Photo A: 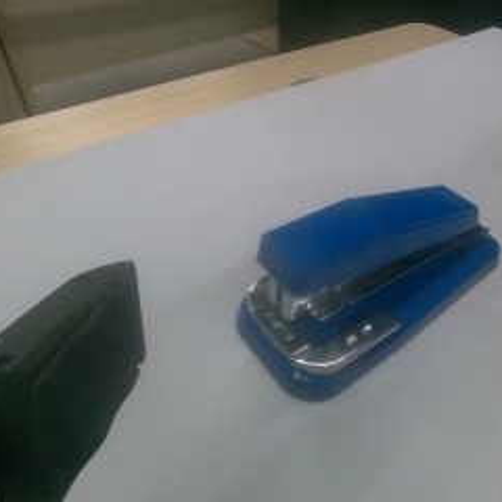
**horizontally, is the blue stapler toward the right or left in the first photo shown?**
right

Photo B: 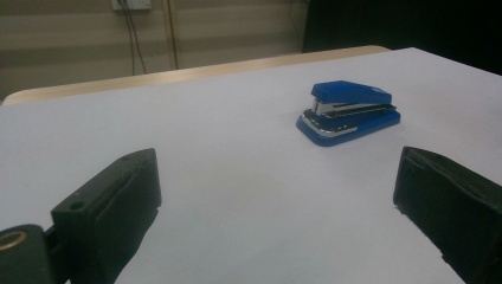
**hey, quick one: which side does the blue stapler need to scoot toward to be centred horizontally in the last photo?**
left

